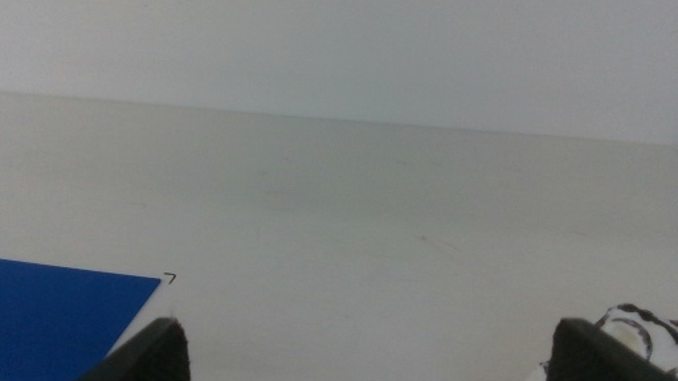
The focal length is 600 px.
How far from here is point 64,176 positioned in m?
0.54

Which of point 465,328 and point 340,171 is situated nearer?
point 465,328

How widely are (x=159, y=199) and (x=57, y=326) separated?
0.529ft

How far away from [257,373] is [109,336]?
0.09m

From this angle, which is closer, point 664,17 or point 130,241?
point 130,241

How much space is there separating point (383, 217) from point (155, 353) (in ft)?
1.22

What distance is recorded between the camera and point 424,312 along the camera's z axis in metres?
0.36

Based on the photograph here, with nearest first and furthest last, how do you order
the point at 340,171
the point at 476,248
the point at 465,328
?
the point at 465,328, the point at 476,248, the point at 340,171

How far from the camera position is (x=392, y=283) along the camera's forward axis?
0.39m

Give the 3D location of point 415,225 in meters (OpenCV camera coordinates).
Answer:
(0.058, 0.027, 0.454)

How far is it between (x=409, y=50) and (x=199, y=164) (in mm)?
233

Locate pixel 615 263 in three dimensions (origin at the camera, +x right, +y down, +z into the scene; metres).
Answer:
(0.187, 0.050, 0.410)

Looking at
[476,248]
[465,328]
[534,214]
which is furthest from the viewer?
[534,214]

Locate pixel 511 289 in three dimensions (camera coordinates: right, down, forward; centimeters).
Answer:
(11.1, 6.3, 38.4)

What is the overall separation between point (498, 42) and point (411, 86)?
0.303ft

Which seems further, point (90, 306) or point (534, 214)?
point (534, 214)

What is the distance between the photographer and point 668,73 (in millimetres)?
569

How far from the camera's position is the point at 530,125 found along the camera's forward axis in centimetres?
60.9

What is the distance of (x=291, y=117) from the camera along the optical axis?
65.3cm

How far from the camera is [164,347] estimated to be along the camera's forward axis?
0.10 meters

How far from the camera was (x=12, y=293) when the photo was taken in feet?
1.24

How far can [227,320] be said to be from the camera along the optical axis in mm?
356

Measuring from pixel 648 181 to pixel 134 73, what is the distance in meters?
0.52
